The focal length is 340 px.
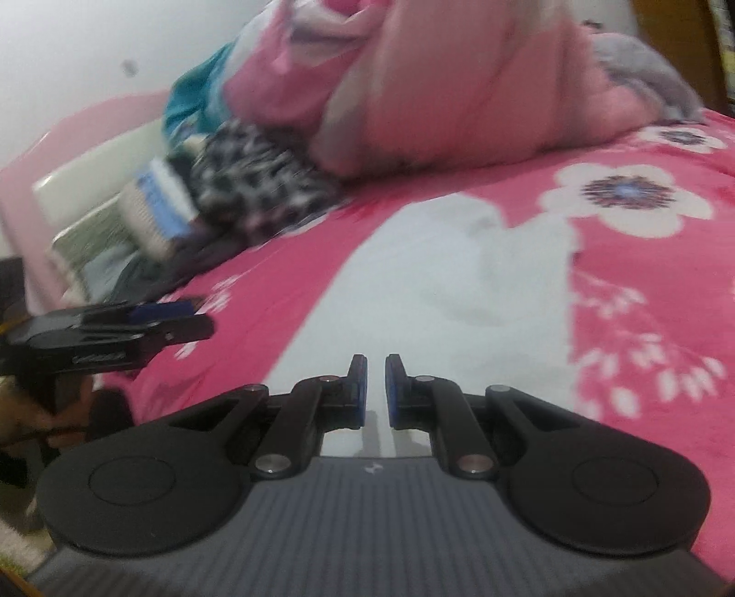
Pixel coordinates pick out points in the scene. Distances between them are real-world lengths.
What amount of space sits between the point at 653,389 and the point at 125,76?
166.0 cm

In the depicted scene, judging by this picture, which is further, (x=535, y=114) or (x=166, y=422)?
(x=535, y=114)

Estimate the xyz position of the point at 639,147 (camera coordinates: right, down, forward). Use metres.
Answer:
(0.494, -0.264, 0.455)

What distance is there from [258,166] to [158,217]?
23.8cm

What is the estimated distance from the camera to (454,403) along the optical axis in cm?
8.3

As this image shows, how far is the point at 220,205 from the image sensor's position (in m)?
0.58

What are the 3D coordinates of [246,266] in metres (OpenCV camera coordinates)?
(-0.212, -0.040, 0.553)

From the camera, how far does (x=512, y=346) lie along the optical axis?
0.21m

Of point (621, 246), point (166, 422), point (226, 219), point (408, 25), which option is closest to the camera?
point (166, 422)

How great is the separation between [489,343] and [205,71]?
104.4 centimetres

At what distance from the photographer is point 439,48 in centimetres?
40.4

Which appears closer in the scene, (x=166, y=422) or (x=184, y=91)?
(x=166, y=422)

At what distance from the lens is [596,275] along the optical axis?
0.817 feet

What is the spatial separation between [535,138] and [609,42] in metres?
0.43

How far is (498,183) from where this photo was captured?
516mm

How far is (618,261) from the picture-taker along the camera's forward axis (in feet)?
0.84

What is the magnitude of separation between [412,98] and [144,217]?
1.964 ft

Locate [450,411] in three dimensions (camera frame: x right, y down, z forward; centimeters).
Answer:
(1.9, 2.9, 7.9)

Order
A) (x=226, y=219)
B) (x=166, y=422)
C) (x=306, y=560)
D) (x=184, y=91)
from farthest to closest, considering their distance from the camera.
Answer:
(x=184, y=91) > (x=226, y=219) > (x=166, y=422) > (x=306, y=560)

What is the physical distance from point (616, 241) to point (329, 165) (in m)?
0.54

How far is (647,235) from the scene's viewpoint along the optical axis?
26.8cm

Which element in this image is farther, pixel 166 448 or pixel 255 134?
pixel 255 134

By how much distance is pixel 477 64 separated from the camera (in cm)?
41.7
